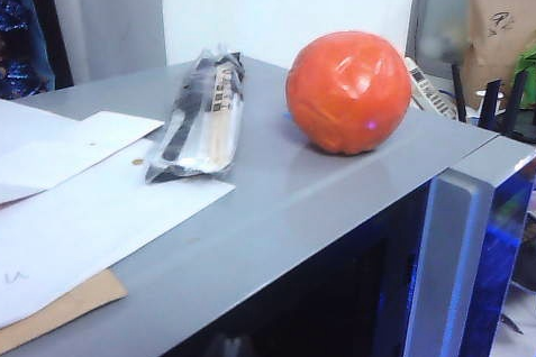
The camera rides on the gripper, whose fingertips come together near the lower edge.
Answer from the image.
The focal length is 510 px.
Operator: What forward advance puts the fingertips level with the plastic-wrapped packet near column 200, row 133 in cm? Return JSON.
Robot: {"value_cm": 21.6}
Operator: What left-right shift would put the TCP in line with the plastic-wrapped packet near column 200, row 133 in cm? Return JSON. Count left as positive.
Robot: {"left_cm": 4.4}
